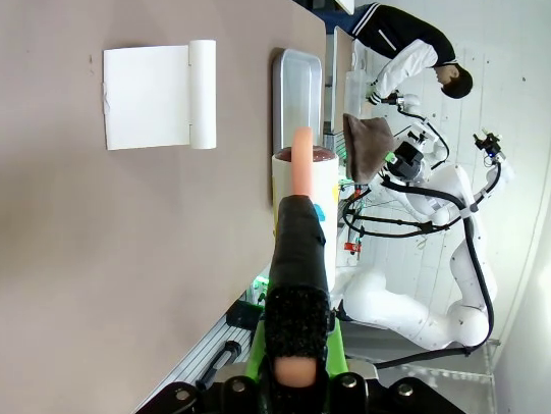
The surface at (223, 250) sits 617 mm from the camera.
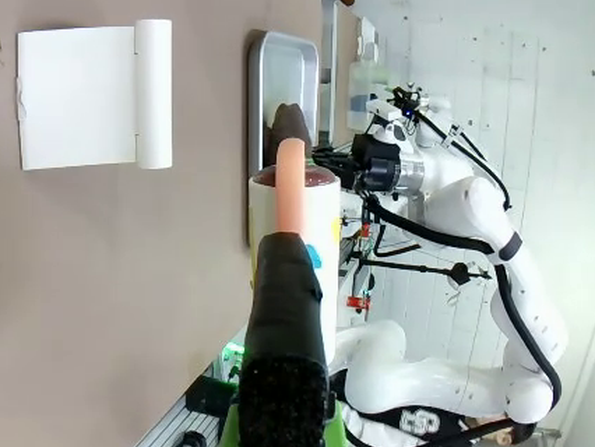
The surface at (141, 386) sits 524 mm from the camera.
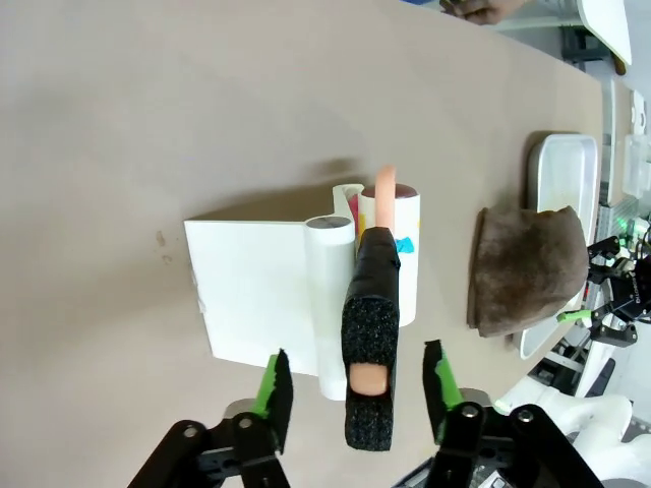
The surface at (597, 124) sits 616 mm from the camera.
